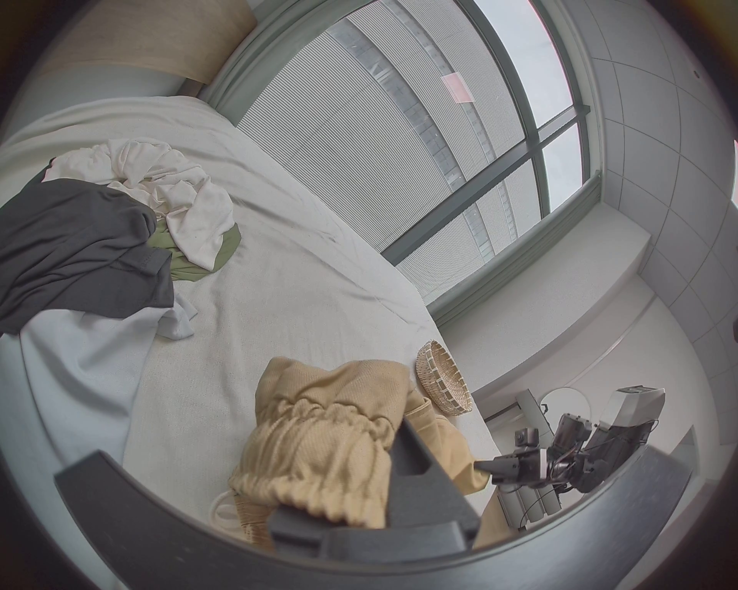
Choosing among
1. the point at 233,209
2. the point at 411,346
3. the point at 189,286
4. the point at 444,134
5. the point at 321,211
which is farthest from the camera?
the point at 444,134

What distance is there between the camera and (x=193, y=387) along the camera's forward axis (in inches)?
5.97

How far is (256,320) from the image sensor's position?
27.4cm

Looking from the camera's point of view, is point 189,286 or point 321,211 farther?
point 321,211

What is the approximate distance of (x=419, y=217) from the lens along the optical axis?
1439 millimetres

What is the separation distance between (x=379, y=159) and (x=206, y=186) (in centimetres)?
111.6

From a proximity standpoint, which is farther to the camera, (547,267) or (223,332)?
(547,267)

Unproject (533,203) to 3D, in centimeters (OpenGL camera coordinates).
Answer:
(154.3, 85.5, -141.2)

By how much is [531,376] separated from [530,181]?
2.056 m

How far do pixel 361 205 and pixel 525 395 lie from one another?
2.285 m

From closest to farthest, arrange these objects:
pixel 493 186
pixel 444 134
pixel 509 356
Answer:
pixel 444 134 → pixel 493 186 → pixel 509 356

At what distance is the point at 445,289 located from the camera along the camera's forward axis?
6.160 ft

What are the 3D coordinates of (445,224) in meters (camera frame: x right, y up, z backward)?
(0.576, 0.531, -1.374)

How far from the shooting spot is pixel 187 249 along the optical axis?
8.24 inches

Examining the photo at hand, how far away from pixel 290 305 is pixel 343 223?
2.852 feet

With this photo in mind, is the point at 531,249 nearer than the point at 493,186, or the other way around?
the point at 493,186

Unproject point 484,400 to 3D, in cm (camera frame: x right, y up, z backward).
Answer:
(140.6, -127.1, -200.9)

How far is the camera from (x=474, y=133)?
41.05 inches

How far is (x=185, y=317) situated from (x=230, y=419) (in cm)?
12.5

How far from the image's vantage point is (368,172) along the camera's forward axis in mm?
1123

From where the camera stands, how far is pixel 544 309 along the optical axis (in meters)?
1.495

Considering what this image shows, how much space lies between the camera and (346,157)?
1029 millimetres

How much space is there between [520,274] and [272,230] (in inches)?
88.90
